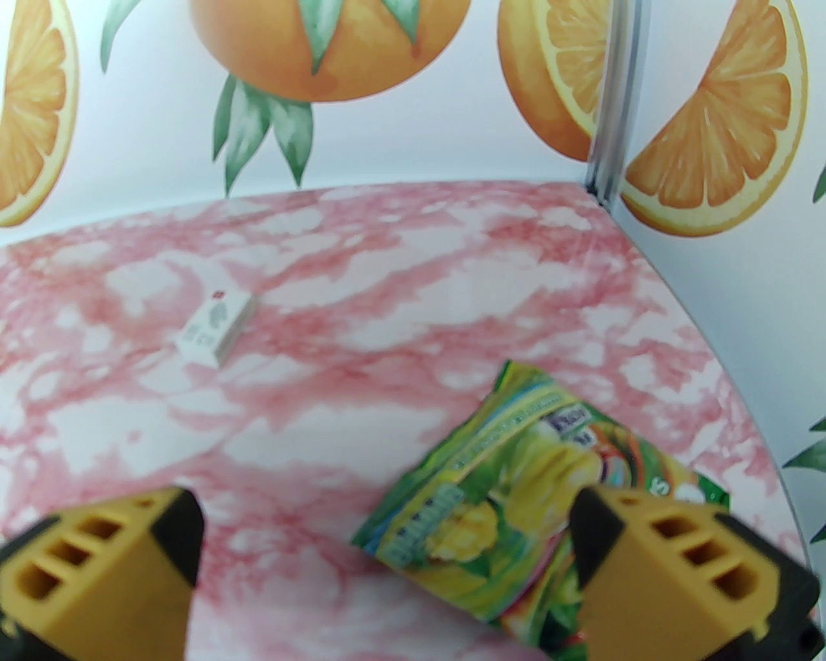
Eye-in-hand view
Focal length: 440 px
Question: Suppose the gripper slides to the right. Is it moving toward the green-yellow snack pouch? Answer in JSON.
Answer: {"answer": true}

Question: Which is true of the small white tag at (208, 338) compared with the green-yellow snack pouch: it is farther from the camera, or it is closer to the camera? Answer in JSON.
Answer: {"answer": "farther"}

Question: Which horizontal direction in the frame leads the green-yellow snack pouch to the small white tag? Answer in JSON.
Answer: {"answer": "left"}

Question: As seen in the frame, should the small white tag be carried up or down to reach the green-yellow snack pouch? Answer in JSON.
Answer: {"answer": "down"}

